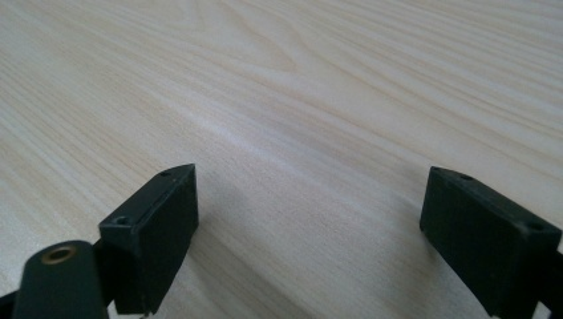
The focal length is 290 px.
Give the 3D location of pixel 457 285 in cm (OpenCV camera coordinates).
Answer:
(5.8, 4.1, 9.4)

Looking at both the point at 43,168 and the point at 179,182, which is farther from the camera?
the point at 43,168

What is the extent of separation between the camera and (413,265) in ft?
0.318

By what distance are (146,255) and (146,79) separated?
0.335 feet

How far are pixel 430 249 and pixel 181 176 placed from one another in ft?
0.283

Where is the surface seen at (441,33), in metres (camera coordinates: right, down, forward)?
(0.086, -0.067, 0.154)

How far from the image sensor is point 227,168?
0.115m

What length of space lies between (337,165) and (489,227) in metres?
0.060

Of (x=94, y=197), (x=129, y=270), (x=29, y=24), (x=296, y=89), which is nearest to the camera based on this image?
(x=129, y=270)

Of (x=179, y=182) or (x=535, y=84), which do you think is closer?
(x=179, y=182)

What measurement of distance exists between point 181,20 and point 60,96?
0.072 metres

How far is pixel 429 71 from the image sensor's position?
14.0cm

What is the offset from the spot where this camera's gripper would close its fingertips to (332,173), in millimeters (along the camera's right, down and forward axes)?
(11, -1, 1)

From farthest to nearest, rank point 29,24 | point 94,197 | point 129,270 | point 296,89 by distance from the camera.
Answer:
point 29,24 > point 296,89 > point 94,197 > point 129,270

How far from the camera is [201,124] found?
125 millimetres

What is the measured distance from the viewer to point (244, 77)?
0.452 feet

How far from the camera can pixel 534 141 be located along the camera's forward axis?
121 mm

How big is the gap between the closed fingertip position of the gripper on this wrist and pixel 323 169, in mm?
9

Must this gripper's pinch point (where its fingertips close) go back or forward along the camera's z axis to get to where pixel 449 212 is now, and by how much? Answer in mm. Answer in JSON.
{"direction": "back", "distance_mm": 39}

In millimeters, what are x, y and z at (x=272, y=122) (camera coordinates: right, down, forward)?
(-4, -16, 125)

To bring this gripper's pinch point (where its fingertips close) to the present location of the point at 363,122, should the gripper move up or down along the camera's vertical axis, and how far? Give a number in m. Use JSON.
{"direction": "up", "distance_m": 0.022}

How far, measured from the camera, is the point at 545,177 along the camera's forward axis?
113 millimetres

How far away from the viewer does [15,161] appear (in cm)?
11.6

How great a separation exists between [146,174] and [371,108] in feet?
0.325

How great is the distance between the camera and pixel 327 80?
137 mm

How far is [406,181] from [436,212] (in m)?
0.035

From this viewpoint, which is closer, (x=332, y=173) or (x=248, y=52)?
(x=332, y=173)
